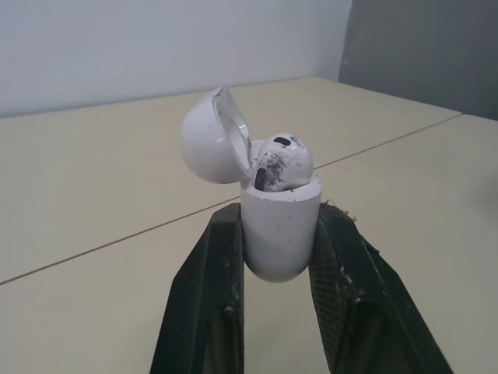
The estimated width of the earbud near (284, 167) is 0.5 inches.
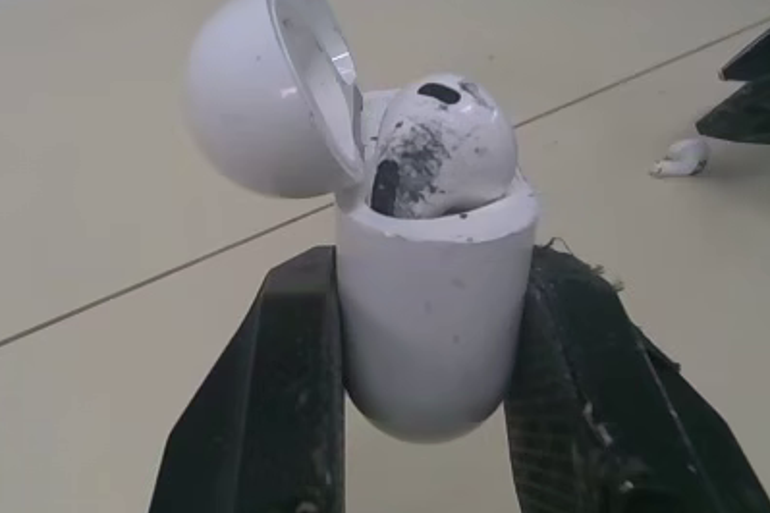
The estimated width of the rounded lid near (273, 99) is 0.7 inches.
